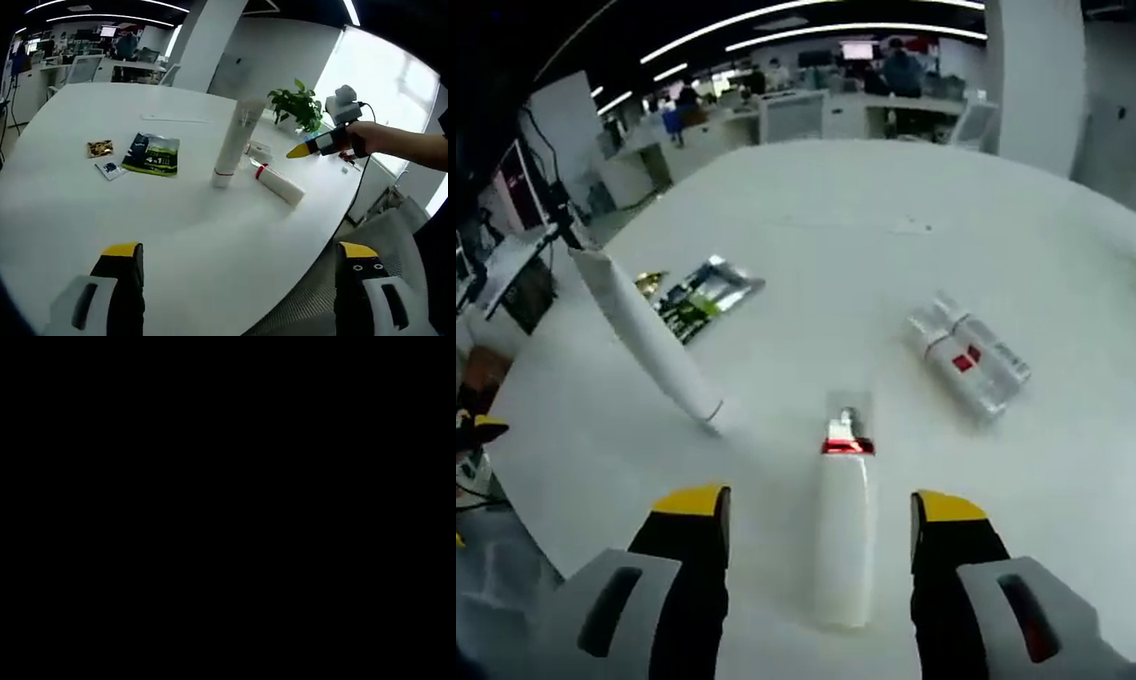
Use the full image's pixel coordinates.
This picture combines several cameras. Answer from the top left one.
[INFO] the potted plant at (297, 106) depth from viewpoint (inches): 37.8
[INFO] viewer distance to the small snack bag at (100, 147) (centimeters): 27.2
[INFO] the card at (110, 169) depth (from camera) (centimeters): 24.6
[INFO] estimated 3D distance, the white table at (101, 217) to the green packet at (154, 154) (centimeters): 19.5
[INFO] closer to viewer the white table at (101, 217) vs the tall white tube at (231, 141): white table
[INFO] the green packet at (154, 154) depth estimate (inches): 13.3
